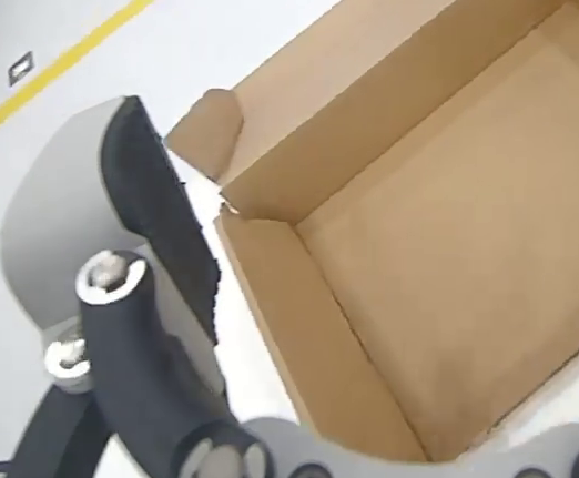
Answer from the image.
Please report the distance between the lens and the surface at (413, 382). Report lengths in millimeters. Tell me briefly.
Around 350 mm.
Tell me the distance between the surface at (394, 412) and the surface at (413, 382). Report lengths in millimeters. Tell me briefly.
About 22 mm.
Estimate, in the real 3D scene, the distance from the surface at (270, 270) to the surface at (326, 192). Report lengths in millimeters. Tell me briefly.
~82 mm
